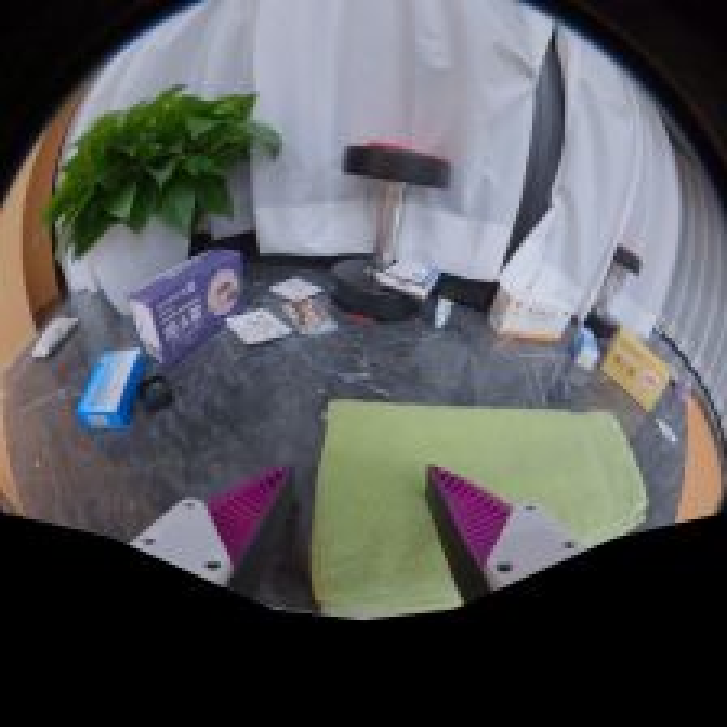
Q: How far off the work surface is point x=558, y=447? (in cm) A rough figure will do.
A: 2
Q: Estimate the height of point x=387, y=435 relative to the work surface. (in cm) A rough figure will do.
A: 2
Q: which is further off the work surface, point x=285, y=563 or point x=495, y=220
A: point x=495, y=220
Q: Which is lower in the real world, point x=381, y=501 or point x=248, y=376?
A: point x=248, y=376
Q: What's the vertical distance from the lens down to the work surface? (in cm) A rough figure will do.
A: 22
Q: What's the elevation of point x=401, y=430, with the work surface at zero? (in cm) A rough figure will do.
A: 2
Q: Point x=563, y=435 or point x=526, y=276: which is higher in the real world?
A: point x=526, y=276
